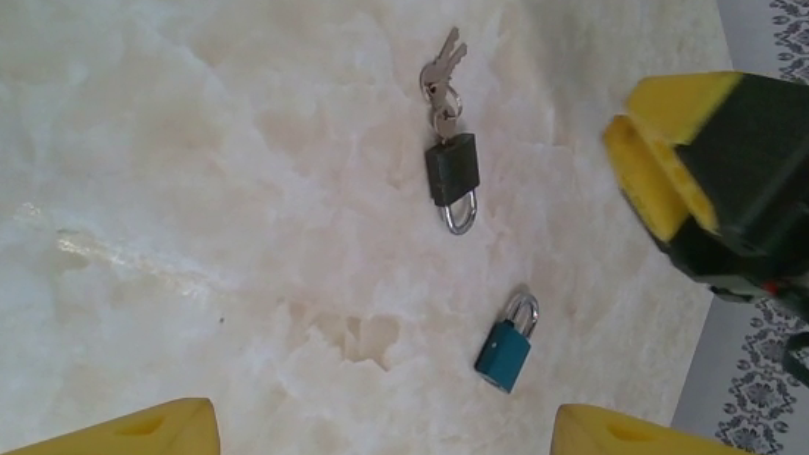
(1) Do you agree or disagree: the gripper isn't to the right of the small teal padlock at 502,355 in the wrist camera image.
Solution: Agree.
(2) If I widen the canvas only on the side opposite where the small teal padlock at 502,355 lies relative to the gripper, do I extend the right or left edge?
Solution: Left.
